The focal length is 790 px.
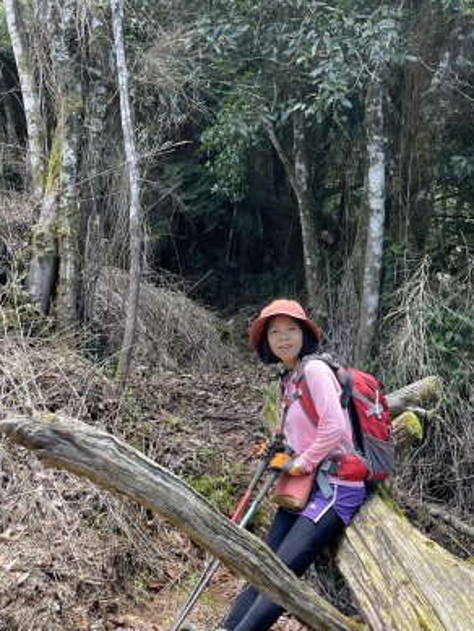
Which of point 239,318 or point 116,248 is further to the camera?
point 239,318

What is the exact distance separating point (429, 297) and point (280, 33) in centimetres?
294

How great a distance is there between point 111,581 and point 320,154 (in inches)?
247

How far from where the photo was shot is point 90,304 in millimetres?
7442

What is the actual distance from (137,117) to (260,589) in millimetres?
6252

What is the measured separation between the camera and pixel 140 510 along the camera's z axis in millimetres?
5454

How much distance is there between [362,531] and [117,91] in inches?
211

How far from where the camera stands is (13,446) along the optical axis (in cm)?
529

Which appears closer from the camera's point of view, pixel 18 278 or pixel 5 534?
pixel 5 534

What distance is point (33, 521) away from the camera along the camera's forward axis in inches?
195

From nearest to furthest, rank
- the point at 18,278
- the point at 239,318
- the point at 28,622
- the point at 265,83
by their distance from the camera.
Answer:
the point at 28,622 < the point at 18,278 < the point at 265,83 < the point at 239,318

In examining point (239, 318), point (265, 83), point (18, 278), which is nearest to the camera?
point (18, 278)

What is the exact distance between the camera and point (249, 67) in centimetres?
850

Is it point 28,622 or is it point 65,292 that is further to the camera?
point 65,292

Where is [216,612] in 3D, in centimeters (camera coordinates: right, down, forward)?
(-13, 187, 491)

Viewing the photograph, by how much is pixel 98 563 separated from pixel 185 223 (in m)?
6.93

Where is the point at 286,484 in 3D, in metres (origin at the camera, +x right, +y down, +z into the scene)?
(0.27, 0.93, 4.33)

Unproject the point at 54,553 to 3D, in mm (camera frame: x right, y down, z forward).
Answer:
(-1098, 1437, 4751)

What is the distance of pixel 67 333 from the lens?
6.90 meters

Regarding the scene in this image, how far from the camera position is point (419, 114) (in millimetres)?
7981

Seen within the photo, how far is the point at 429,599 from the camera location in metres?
3.64

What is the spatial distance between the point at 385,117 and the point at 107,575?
5.30 meters

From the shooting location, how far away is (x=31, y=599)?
4.42 meters
